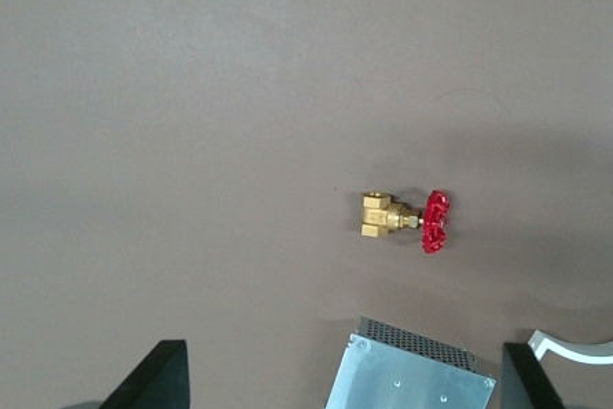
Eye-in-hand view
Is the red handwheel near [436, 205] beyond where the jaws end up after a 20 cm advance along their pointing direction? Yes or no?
Yes.

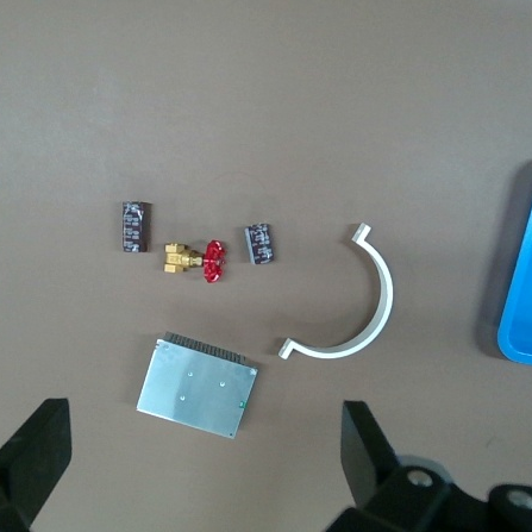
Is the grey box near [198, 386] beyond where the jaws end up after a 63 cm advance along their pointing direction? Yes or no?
No.

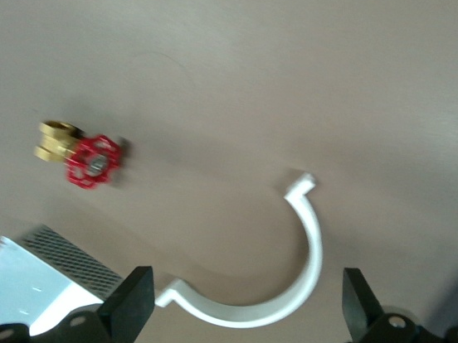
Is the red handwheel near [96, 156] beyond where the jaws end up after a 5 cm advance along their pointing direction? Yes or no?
Yes.

